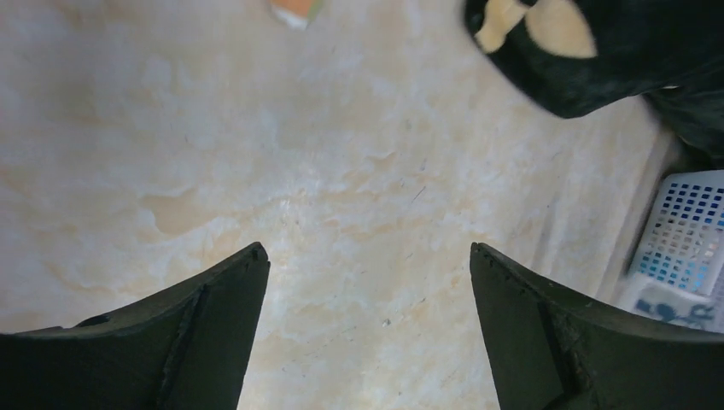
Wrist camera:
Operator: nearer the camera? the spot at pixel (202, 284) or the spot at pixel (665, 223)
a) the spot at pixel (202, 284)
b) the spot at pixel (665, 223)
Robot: a
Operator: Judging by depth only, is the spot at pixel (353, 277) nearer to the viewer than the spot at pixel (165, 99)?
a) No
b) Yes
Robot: a
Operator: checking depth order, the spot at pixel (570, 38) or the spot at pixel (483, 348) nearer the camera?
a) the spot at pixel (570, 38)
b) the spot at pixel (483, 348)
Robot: a
